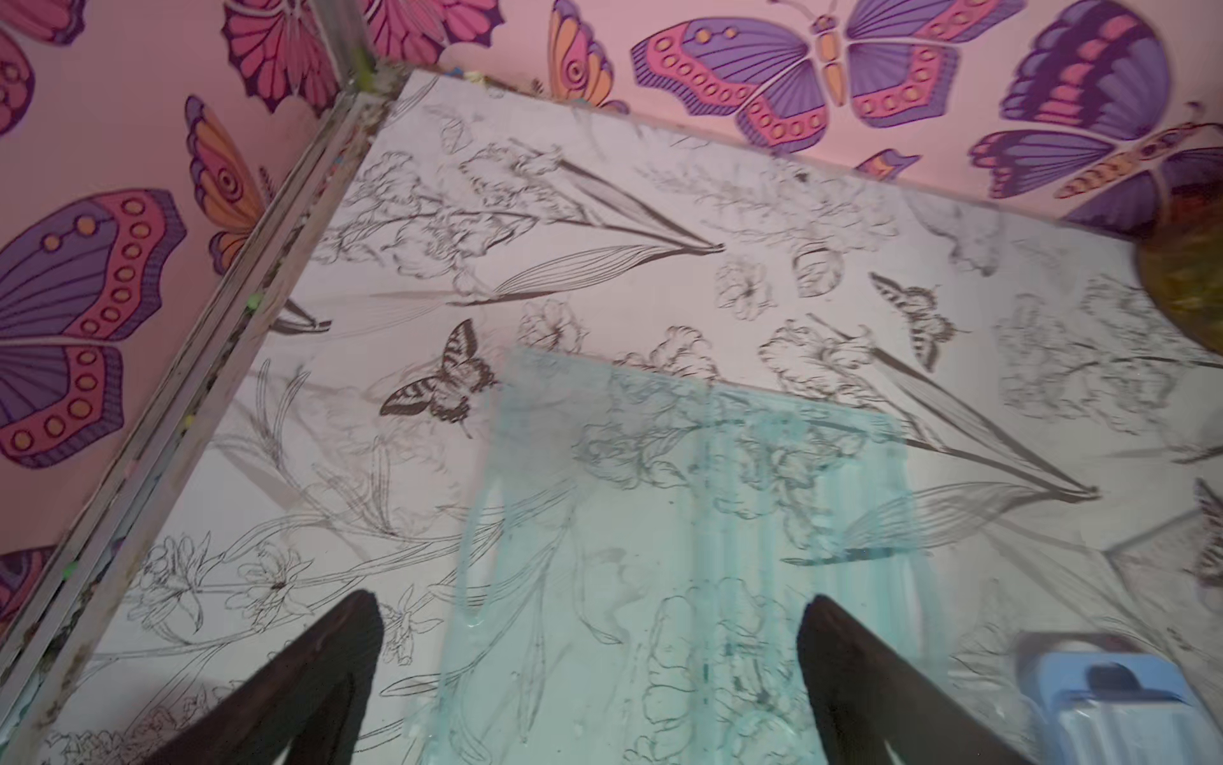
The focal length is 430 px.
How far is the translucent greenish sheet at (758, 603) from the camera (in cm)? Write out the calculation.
Real span ≈ 31.7 cm
Opposite edges: (460, 554), (939, 634)
Span in the image = √((939 - 460)² + (634 - 554)²) = 486 px
Depth = focal length × real span / span in the image = 430 × 31.7 / 486 = 28.0 cm
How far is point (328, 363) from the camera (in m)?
0.31
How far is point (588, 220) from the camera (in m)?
0.39
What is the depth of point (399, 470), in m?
0.29
